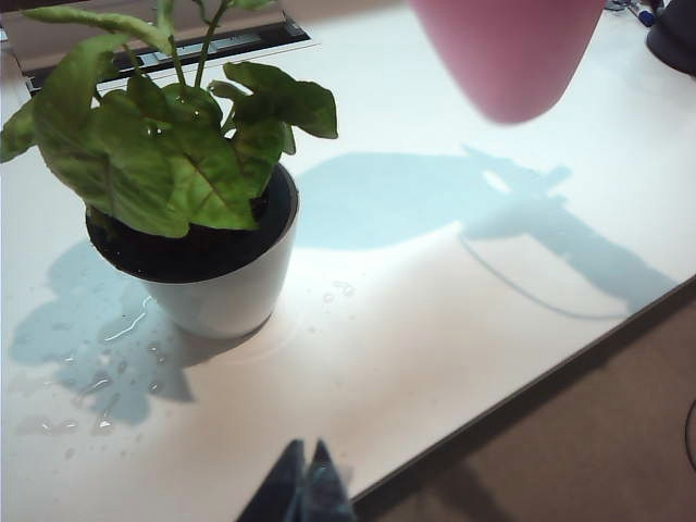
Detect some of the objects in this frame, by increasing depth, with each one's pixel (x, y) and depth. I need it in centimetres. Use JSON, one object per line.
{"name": "potted green plant", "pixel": [184, 188], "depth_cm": 23.8}
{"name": "black round object", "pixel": [203, 253], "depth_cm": 31.3}

